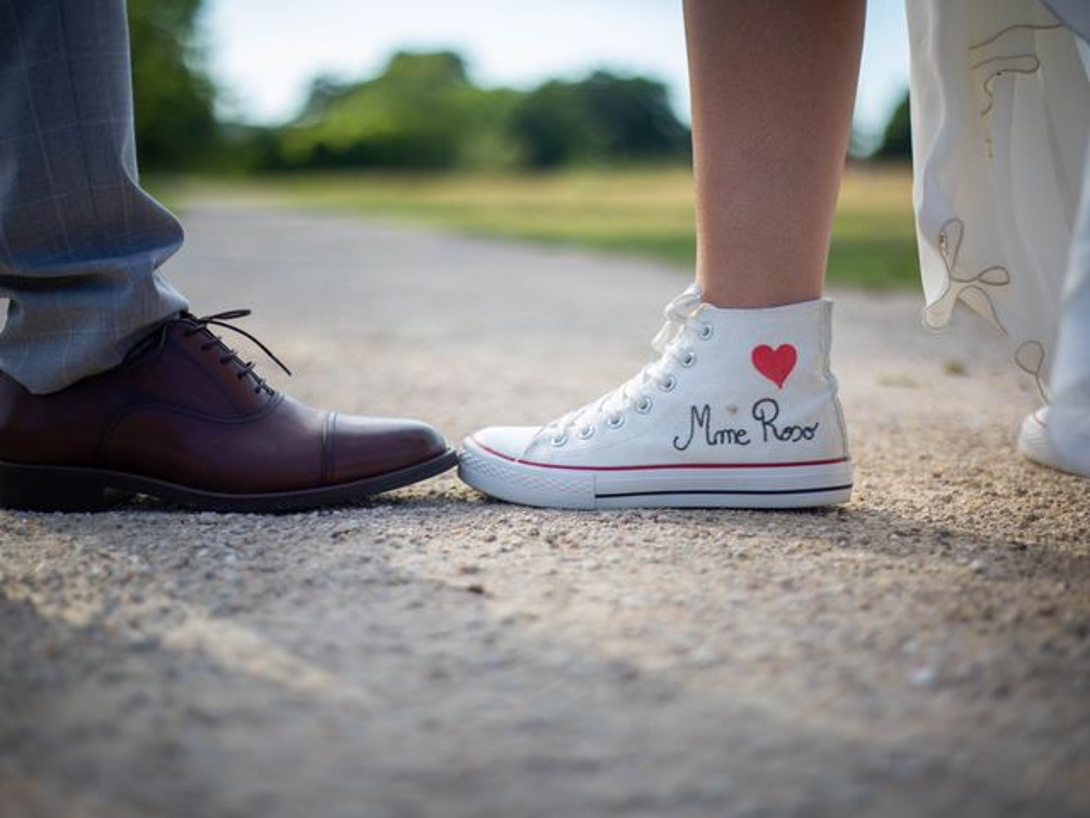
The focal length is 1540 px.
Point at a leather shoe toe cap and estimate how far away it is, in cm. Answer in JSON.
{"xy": [377, 445], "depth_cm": 104.1}
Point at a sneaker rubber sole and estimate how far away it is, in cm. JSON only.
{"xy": [656, 483], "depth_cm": 104.3}
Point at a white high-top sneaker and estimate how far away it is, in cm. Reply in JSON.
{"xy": [692, 421], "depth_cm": 103.7}
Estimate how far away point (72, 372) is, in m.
1.007
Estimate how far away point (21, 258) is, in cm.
99.1
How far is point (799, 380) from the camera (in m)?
1.026
